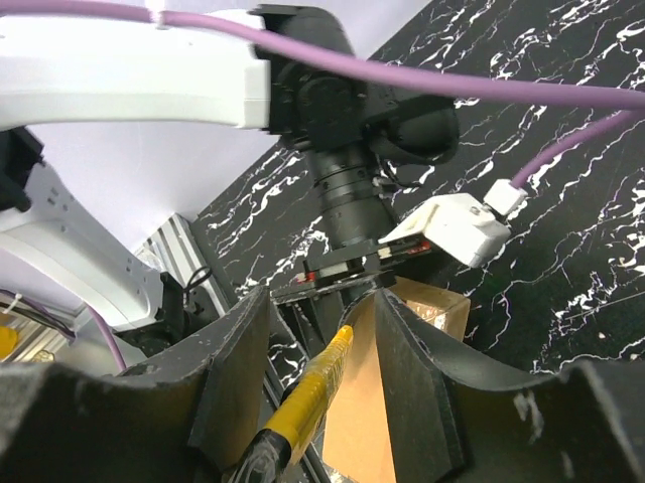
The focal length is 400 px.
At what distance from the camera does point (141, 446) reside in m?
0.05

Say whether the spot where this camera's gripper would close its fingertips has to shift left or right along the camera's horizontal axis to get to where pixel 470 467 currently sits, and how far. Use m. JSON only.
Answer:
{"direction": "right", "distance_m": 0.024}

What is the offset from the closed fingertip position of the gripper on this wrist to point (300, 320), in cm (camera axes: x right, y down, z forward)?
(-1.8, 3.9, 16.2)

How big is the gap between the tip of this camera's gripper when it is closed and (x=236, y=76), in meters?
0.15

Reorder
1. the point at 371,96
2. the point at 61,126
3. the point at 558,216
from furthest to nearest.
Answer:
the point at 61,126 > the point at 558,216 > the point at 371,96

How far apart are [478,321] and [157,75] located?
0.36 metres

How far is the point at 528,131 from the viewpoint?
0.48 metres

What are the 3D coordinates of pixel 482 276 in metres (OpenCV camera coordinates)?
(0.168, 0.033, 0.426)

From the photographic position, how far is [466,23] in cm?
62.9

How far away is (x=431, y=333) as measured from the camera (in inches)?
3.85

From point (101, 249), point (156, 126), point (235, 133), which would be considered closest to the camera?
point (101, 249)

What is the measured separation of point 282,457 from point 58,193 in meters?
0.35

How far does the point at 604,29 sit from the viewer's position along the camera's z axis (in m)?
0.50

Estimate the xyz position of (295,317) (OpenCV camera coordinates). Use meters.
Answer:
(-0.024, 0.057, 0.314)

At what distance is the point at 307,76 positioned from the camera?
238 millimetres

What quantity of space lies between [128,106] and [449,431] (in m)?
0.25

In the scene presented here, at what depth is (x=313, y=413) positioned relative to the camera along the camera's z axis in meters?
0.11

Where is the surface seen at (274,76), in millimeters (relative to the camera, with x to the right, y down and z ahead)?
(-31, -101, 235)

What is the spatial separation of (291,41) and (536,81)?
1.435ft

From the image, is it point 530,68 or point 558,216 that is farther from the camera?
point 530,68

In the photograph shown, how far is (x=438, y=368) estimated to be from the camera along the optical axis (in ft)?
0.24

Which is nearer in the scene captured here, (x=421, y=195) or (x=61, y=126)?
(x=421, y=195)

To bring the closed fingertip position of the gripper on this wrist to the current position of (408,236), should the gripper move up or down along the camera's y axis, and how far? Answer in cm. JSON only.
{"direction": "up", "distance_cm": 2.5}

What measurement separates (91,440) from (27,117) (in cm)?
25.9

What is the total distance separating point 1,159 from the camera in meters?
0.29

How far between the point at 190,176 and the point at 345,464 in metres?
0.58

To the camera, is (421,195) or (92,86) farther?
(421,195)
